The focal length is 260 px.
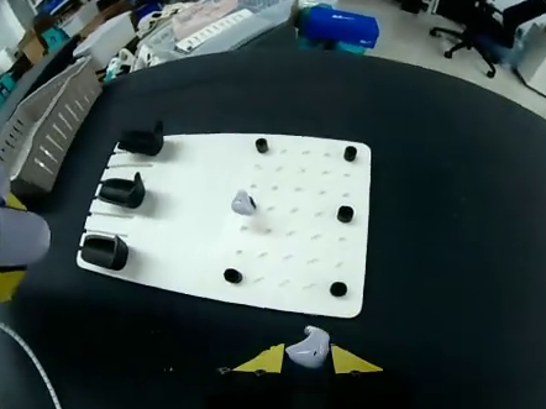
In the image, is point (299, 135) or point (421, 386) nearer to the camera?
point (421, 386)

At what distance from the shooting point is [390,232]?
0.20 m

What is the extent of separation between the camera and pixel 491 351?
142mm

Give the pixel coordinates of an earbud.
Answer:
(306, 344)

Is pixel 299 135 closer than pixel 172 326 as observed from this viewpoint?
No

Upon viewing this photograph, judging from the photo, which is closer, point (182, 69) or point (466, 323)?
point (466, 323)

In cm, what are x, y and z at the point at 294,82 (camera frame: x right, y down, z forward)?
(2.2, -15.2, 29.6)

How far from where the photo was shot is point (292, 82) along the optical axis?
0.30m

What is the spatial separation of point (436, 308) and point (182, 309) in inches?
8.51

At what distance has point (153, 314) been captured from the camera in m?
0.20

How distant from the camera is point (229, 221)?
0.22 m

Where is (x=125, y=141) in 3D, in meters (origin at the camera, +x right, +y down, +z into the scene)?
(-0.162, -0.074, 0.249)

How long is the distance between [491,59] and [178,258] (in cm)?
250.6

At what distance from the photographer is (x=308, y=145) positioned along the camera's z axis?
241 millimetres

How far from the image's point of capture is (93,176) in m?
0.29

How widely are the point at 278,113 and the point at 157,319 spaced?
23.9cm

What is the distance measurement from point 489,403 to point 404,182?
23.3 centimetres

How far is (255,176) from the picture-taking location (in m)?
0.23
